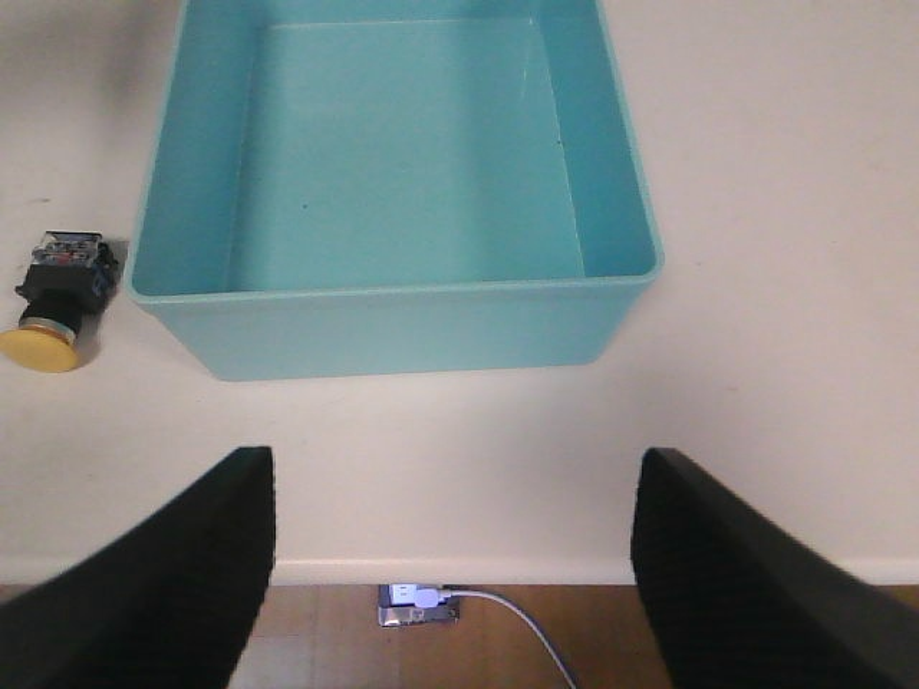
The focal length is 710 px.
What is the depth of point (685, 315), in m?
0.422
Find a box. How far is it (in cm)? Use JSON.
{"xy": [397, 185], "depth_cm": 46.0}
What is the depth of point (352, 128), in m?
0.484
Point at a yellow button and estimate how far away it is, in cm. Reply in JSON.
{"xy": [33, 348], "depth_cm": 38.2}
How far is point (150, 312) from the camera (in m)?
0.314
